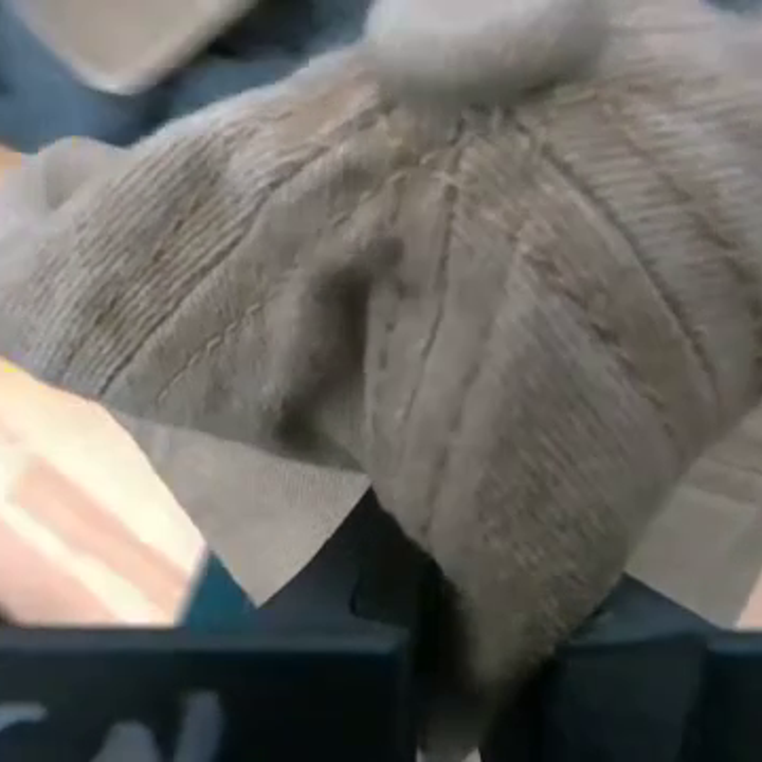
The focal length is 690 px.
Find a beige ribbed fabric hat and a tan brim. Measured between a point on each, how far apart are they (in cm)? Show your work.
Beige ribbed fabric hat: pixel (454, 274), depth ≈ 7.3 cm
Tan brim: pixel (125, 41), depth ≈ 37.3 cm
Difference in the image plane ≈ 22.6 cm
Depth difference = 37.3 - 7.3 = 30.0 cm
Distance = √(difference in the image plane² + depth difference²) = √(22.6² + 30.0²) = 37.6 cm
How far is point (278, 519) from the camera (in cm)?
11.0
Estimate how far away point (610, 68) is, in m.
0.07
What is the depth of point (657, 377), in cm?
7.1
